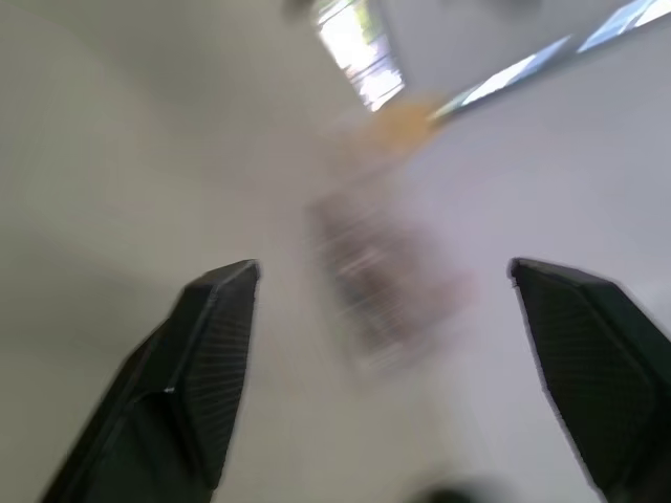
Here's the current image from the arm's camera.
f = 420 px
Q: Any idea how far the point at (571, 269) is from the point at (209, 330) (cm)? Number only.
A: 7.3
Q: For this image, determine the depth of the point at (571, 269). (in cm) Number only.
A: 8.5
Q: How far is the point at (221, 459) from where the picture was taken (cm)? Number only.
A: 7.4
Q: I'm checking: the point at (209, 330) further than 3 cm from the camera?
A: yes
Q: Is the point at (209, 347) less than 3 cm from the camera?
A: no
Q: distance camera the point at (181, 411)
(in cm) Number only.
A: 6.0
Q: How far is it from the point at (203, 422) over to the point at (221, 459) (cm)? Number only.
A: 1.4
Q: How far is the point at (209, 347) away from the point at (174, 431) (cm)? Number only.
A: 1.3
